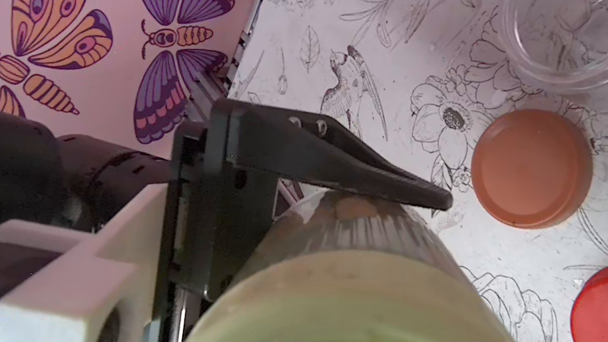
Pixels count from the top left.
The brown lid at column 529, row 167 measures 0.083 meters across.
